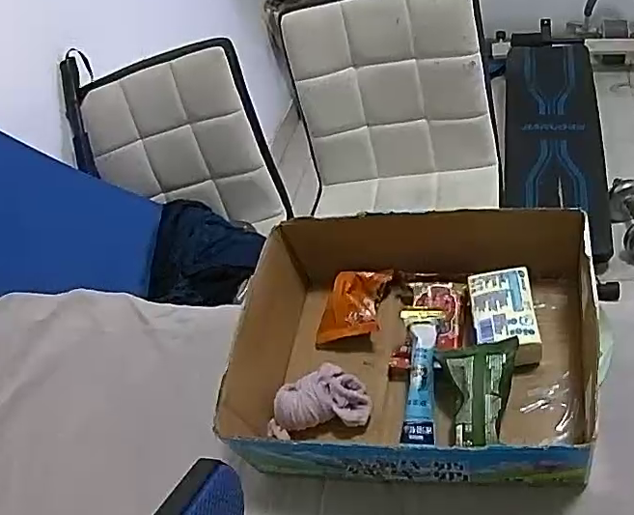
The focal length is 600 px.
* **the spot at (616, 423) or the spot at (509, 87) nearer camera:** The spot at (616, 423)
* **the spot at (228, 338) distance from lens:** 71.1 cm
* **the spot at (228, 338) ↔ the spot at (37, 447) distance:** 30.4 cm
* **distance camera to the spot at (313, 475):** 56.0 cm
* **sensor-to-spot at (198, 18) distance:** 162.2 cm
